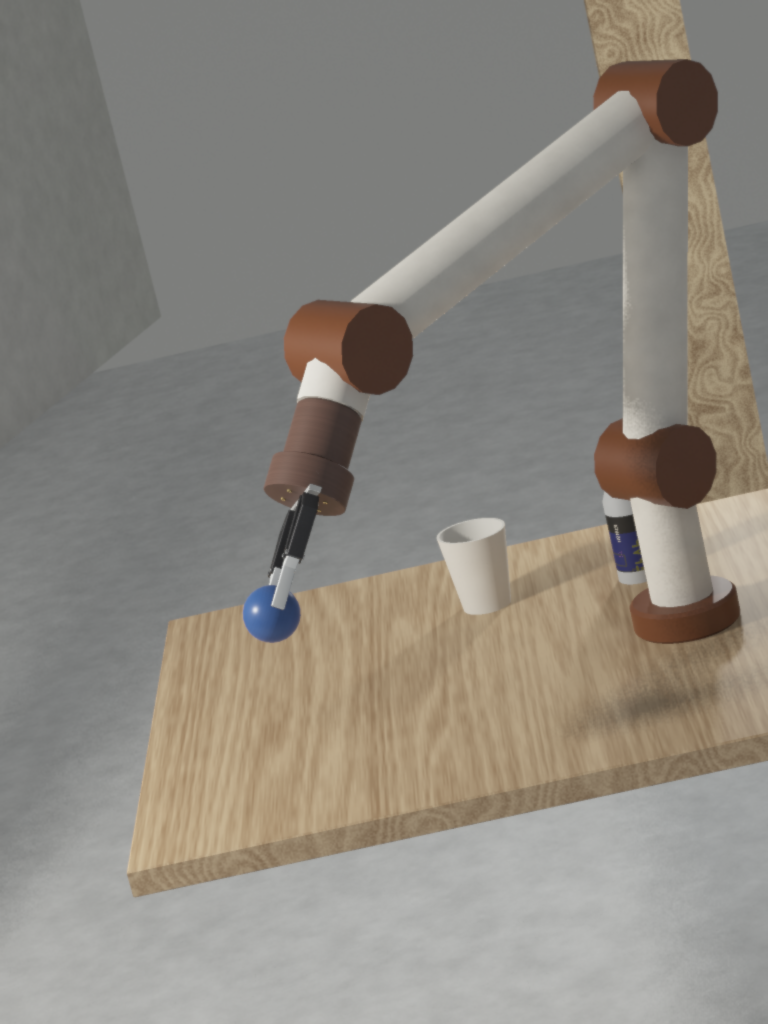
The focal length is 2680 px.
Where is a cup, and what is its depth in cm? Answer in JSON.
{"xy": [478, 563], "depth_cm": 312.5}
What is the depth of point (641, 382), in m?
2.878
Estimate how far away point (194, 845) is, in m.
2.702
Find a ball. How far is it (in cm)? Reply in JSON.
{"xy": [269, 616], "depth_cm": 260.1}
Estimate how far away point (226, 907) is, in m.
4.064
